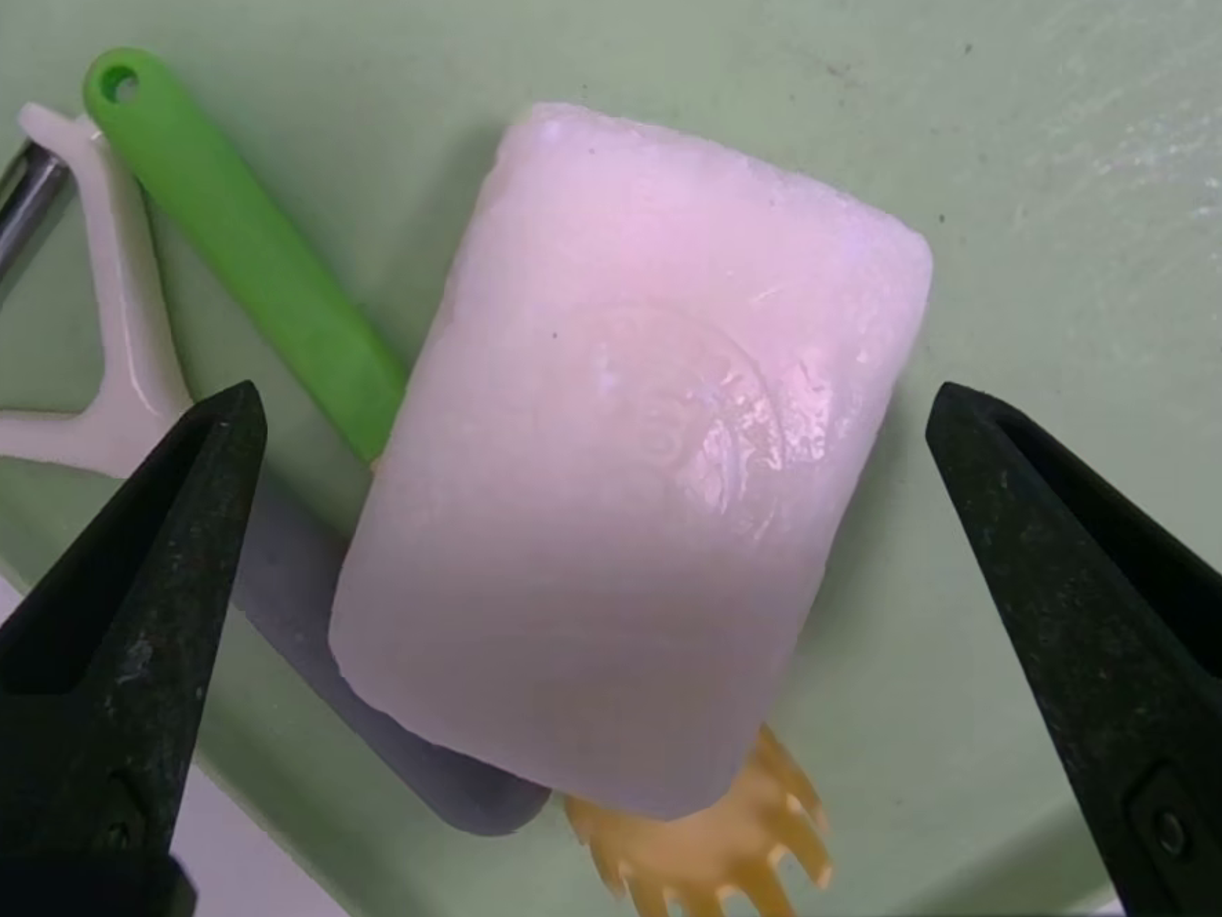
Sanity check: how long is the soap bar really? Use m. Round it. 0.08 m
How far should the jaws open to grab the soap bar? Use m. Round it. 0.06 m
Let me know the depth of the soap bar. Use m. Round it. 0.11 m
